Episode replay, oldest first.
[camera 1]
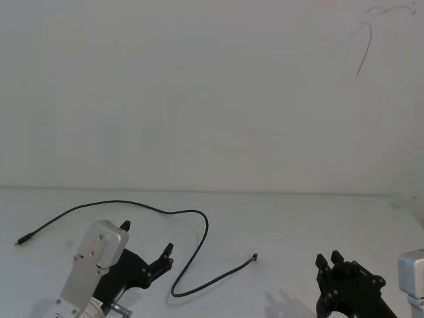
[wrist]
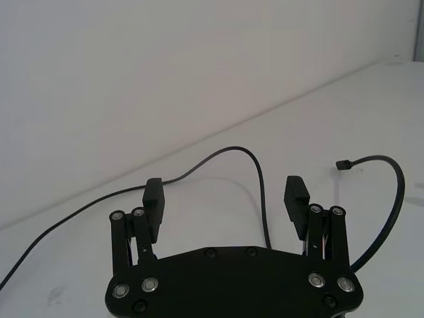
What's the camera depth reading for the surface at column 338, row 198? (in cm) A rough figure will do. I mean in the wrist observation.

33 centimeters.

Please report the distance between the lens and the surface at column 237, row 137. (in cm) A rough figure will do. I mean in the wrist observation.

53 centimeters.

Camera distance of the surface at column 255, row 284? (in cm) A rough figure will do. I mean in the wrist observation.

10 centimeters.

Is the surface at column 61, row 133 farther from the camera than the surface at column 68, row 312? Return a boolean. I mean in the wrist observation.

True

